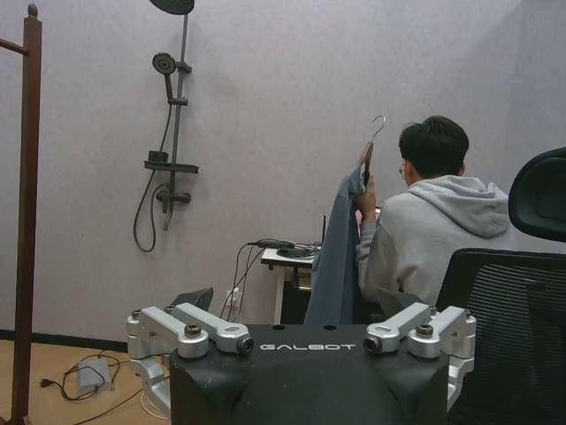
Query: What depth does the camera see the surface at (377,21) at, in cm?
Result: The depth is 189.7 cm.
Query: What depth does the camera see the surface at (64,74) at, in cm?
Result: The depth is 196.9 cm.
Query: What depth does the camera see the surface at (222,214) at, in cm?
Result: The depth is 198.4 cm.
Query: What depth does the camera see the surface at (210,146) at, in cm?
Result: The depth is 196.6 cm.
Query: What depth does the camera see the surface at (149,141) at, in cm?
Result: The depth is 197.4 cm.
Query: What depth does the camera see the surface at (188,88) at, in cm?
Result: The depth is 195.2 cm.
